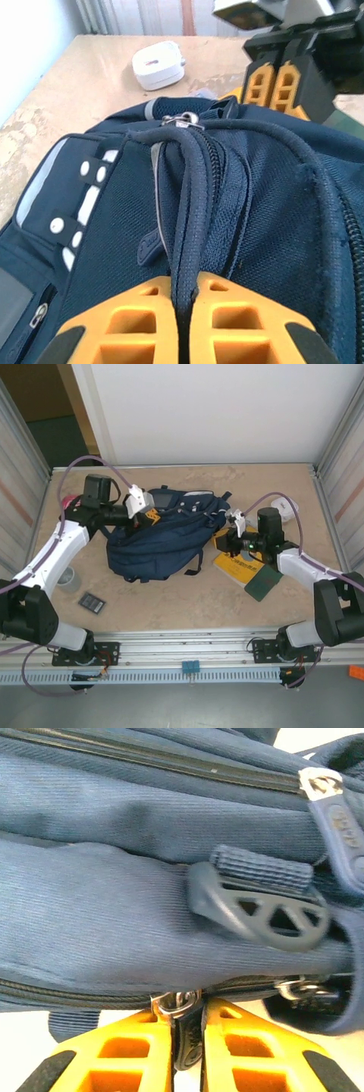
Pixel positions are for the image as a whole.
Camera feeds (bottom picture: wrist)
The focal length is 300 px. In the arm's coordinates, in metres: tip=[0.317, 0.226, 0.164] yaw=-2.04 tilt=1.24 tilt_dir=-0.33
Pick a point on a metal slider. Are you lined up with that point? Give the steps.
Metal slider: pixel (173, 1003)
Where the gripper would land if lowered straight down: (189, 1015)
Error right in the image ~ 0.000 m
Error up in the image ~ -0.001 m
Image right, in the arm's axes = (cos(yaw), sin(yaw)) = (cos(-2.04), sin(-2.04)) = (-0.452, -0.892)
Image up, in the arm's axes = (-sin(yaw), cos(yaw)) = (0.892, -0.452)
Move = error right * image right + error up * image up = 0.000 * (-0.452, -0.892) + (-0.001) * (0.892, -0.452) = (-0.001, 0.000) m
Target = tip + move = (0.317, 0.226) + (-0.001, 0.000) = (0.316, 0.226) m
Length of the move = sqrt((-0.001)**2 + 0.000**2) = 0.001 m
Lined up (within 0.02 m)? 0.001 < 0.02, so yes
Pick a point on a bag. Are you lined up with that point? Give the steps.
Bag: pixel (83, 910)
Where the gripper would land if lowered straight down: (189, 1015)
Error right in the image ~ -0.009 m
Error up in the image ~ 0.010 m
Image right, in the arm's axes = (cos(yaw), sin(yaw)) = (cos(-2.04), sin(-2.04)) = (-0.452, -0.892)
Image up, in the arm's axes = (-sin(yaw), cos(yaw)) = (0.892, -0.452)
Move = error right * image right + error up * image up = -0.009 * (-0.452, -0.892) + 0.010 * (0.892, -0.452) = (0.013, 0.004) m
Target = tip + move = (0.317, 0.226) + (0.013, 0.004) = (0.330, 0.230) m
Length of the move = sqrt(0.013**2 + 0.004**2) = 0.014 m
Lined up (within 0.02 m)? 0.014 < 0.02, so yes
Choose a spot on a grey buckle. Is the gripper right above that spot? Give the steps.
Grey buckle: pixel (261, 906)
Where the gripper would land if lowered straight down: (189, 1015)
Error right in the image ~ 0.031 m
Error up in the image ~ 0.011 m
Image right, in the arm's axes = (cos(yaw), sin(yaw)) = (cos(-2.04), sin(-2.04)) = (-0.452, -0.892)
Image up, in the arm's axes = (-sin(yaw), cos(yaw)) = (0.892, -0.452)
Move = error right * image right + error up * image up = 0.031 * (-0.452, -0.892) + 0.011 * (0.892, -0.452) = (-0.004, -0.033) m
Target = tip + move = (0.317, 0.226) + (-0.004, -0.033) = (0.313, 0.193) m
Length of the move = sqrt((-0.004)**2 + (-0.033)**2) = 0.033 m
Lined up (within 0.02 m)? 0.033 >= 0.02, so no
